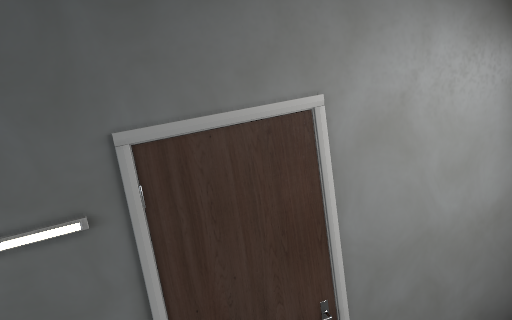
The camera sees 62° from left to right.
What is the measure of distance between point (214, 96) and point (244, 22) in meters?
0.319

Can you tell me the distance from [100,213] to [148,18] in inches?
29.06

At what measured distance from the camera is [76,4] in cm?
145.5

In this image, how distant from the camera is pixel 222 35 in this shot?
5.472ft

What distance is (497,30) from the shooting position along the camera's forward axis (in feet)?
7.353

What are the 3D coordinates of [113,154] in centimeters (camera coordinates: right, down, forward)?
(-52.5, -2.0, 156.7)

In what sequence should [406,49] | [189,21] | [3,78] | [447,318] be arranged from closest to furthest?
[3,78] → [189,21] → [406,49] → [447,318]

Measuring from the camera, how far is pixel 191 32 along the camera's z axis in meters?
1.619

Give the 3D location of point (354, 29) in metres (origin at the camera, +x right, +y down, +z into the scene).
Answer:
(0.440, -0.582, 1.899)

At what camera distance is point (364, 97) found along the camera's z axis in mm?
1968

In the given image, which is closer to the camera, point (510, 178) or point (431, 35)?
point (431, 35)

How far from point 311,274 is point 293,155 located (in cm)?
57.5

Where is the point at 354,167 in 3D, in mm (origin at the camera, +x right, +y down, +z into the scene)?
(463, 35, 1998)

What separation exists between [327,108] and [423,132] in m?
0.580

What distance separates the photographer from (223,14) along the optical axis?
5.440 feet

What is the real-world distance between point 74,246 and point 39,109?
0.505 m

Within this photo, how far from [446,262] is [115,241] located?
174.3 cm

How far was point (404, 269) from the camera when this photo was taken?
220.8 cm

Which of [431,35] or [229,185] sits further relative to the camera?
[431,35]

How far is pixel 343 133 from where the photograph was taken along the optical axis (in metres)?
1.949

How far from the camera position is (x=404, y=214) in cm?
215.8

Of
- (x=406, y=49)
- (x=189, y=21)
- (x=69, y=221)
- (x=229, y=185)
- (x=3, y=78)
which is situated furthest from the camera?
(x=406, y=49)

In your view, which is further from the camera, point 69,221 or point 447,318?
point 447,318
